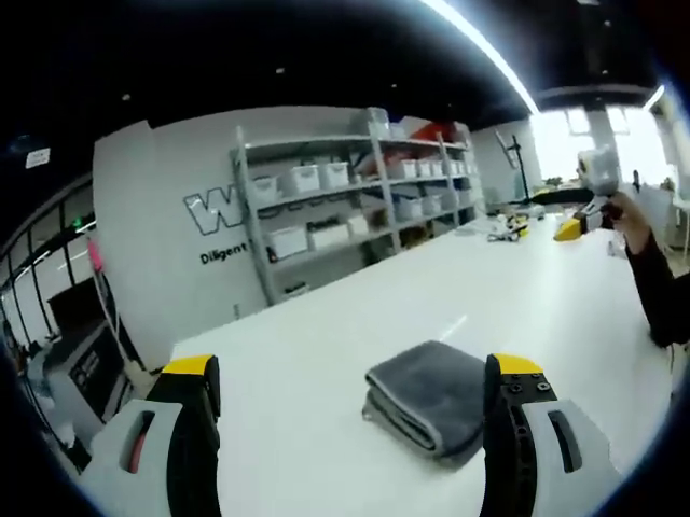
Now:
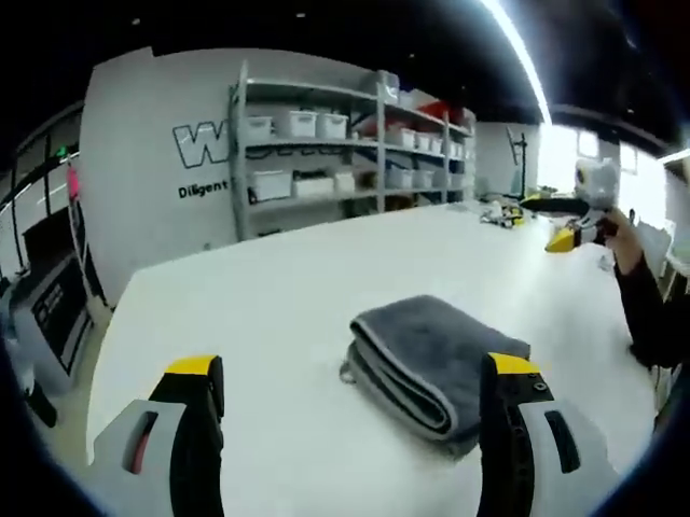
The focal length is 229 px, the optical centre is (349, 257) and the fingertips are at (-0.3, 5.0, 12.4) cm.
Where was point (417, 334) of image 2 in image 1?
[417, 379]
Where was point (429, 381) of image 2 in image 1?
[423, 416]
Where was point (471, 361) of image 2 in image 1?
[460, 395]
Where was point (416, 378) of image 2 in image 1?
[414, 415]
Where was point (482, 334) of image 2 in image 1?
[476, 369]
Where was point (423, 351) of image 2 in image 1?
[421, 393]
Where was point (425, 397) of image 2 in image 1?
[421, 427]
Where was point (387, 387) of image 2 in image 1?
[396, 421]
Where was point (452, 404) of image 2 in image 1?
[438, 431]
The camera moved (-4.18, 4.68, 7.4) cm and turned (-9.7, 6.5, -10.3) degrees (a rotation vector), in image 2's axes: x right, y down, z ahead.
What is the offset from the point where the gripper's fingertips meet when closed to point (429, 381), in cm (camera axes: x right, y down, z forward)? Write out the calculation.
Same point in image 1: (423, 416)
Lens distortion: large, but it mostly cancels out here
Without the rotation = (423, 416) rotated by (9.7, -6.5, 10.3) degrees = (367, 369)
Disparity in x = 367 - 429 = -62 px
Pixels from centre = 367 - 349 = 18 px
Depth = (focal length * move right - pixels from centre * move ahead) / disparity = (229 * (-4.18) - 18 * 7.4) / (-62) = (-957.22 - 133.2) / (-62) = -1090.42 / (-62) = 17.6 cm
Right of the camera ≈ 7.3 cm
Down from the camera ≈ 11.2 cm
Offset = (right, down, depth) - fingertips = (7.3, 11.2, 17.6) - (-0.3, 5.0, 12.4) = (7.6, 6.2, 5.2) cm
Between the fingers? no
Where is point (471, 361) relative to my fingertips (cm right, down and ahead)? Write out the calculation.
Same point in image 1: (460, 395)
Lens distortion: large, but it mostly cancels out here
Without the rotation = (460, 395) rotated by (9.7, -6.5, 10.3) degrees = (402, 355)
Disparity in x = 402 - 471 = -69 px
Pixels from centre = 402 - 349 = 53 px
Depth = (focal length * move right - pixels from centre * move ahead) / disparity = (229 * (-4.18) - 53 * 7.4) / (-69) = (-957.22 - 392.2) / (-69) = -1349.42 / (-69) = 19.6 cm
Right of the camera ≈ 12.8 cm
Down from the camera ≈ 10.8 cm
Offset = (right, down, depth) - fingertips = (12.8, 10.8, 19.6) - (-0.3, 5.0, 12.4) = (13.1, 5.8, 7.2) cm
Between the fingers? no
